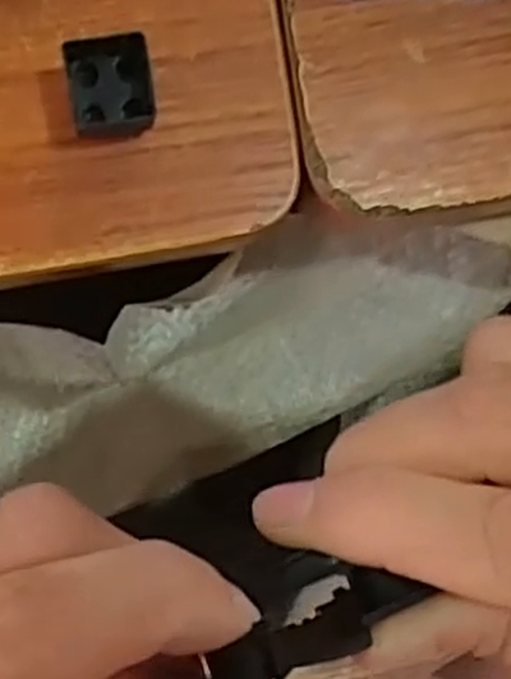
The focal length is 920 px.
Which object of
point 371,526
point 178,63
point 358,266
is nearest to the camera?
point 371,526

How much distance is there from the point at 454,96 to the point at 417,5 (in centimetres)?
2.4

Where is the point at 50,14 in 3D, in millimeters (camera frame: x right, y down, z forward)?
(-51, -79, 238)

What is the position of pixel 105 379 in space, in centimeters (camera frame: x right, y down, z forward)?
(-5.3, 1.5, 32.3)

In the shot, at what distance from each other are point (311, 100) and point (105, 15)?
55 millimetres

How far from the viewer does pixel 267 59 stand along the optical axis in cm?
24.6

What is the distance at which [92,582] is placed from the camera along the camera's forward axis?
11.5 centimetres

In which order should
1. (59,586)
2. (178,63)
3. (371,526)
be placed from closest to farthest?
1. (59,586)
2. (371,526)
3. (178,63)

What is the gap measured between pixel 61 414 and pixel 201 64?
0.535 ft

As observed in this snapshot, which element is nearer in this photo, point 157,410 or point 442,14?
point 442,14

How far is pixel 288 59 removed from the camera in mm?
247

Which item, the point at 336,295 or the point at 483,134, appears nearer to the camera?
the point at 483,134

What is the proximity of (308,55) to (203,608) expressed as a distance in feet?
0.543

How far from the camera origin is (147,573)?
11.9cm

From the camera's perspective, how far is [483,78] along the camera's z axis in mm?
255

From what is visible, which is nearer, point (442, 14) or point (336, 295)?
point (442, 14)

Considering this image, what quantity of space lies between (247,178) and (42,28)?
6.2 cm

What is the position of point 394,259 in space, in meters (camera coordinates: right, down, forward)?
(0.049, -0.027, 0.339)

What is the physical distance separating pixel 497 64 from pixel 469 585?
167 millimetres

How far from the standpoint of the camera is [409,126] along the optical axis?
25.2 cm

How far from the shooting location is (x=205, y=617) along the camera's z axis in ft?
0.398

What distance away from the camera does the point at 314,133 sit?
247mm

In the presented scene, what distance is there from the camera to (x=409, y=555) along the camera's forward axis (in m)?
0.132
